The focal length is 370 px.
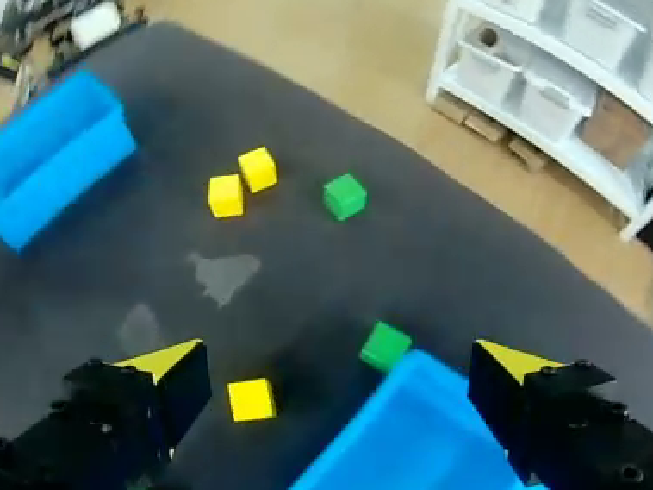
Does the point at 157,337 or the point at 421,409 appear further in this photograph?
the point at 157,337

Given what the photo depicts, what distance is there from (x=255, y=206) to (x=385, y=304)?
166 mm

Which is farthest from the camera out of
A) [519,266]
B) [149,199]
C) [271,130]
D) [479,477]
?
[271,130]

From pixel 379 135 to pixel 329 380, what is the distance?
0.291 m

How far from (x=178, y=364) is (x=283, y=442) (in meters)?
0.219

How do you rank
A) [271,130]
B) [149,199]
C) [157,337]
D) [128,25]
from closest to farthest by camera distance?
[157,337] < [149,199] < [271,130] < [128,25]

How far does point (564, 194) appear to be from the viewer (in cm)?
129.5

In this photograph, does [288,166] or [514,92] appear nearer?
[288,166]

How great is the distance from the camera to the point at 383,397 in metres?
0.217

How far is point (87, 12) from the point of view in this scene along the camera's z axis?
176.4 cm

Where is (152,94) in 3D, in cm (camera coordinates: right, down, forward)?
(-27.4, -22.7, 48.5)

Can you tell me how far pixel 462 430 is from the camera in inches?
10.19

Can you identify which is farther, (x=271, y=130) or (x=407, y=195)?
(x=271, y=130)

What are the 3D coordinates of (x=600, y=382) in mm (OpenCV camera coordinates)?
(61, 33, 61)

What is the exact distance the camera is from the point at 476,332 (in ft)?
1.007

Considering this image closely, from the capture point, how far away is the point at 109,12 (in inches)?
68.99

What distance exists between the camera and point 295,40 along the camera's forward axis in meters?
1.874

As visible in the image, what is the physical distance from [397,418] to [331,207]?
21.1 centimetres

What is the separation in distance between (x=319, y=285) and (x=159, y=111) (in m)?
0.351

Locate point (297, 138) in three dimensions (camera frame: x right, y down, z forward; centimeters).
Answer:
(-3.6, -12.7, 42.6)

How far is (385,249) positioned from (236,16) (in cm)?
243.1

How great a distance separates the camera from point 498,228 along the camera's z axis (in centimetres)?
36.1

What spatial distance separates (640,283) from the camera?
1.073m
